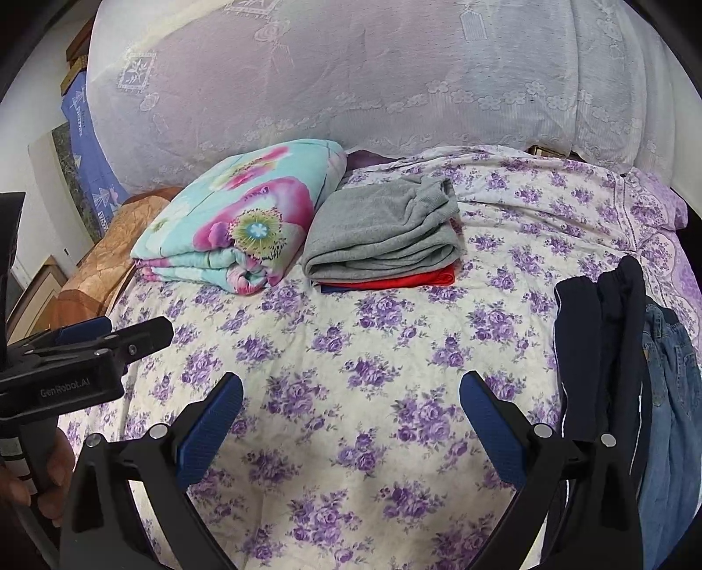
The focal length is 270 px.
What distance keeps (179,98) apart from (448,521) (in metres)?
1.052

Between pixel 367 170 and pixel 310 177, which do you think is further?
pixel 367 170

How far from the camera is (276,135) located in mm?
620

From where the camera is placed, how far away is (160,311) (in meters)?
0.438

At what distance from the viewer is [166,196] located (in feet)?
2.247

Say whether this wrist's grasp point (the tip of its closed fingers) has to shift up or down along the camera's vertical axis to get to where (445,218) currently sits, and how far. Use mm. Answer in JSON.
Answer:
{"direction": "up", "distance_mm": 151}

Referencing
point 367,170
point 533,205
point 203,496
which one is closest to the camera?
point 203,496

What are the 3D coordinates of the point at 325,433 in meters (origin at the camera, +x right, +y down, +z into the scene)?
(-0.030, 0.152, 0.279)

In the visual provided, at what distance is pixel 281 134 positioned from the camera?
0.618m

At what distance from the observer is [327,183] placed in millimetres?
550

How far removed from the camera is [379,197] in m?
0.435

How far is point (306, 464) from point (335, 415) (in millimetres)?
69

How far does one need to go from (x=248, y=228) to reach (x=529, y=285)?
1.497 feet

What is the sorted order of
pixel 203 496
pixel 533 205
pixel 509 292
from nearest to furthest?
pixel 203 496 < pixel 509 292 < pixel 533 205

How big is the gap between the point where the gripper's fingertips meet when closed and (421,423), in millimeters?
194

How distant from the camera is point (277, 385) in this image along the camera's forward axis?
32.8cm

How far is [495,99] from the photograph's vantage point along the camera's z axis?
0.411m

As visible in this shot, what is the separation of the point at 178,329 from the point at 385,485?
16.06 inches

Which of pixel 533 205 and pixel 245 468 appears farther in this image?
pixel 533 205

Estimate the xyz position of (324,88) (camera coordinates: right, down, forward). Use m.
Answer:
(-0.065, -0.507, 0.508)

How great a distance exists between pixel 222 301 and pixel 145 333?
0.344 meters

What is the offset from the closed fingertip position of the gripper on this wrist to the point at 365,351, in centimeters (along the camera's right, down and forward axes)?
(1.7, 3.2, 21.9)

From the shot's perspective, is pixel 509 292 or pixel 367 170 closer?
pixel 509 292

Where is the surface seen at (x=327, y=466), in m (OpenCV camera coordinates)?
(-0.026, 0.180, 0.251)

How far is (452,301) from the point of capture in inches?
14.95

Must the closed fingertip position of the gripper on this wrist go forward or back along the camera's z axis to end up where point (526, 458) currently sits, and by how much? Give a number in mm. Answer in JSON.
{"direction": "back", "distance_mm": 72}

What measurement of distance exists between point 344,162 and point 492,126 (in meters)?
0.379
